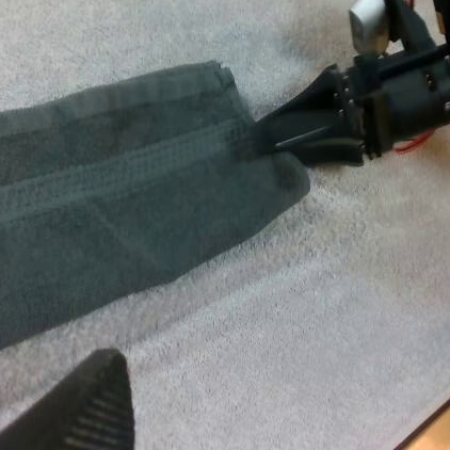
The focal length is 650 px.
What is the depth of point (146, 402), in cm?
39.2
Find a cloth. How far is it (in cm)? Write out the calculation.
Location: (78, 202)
Edges: (44, 104), (123, 296)
Size in pixels = √((123 − 44)² + (296 − 104)²) = 208 px
Real size ≈ 13.4 cm
Depth = focal length × real size / size in pixels = 650 × 13.4 / 208 = 41.9 cm
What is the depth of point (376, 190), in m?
0.56
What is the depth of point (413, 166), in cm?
59.5
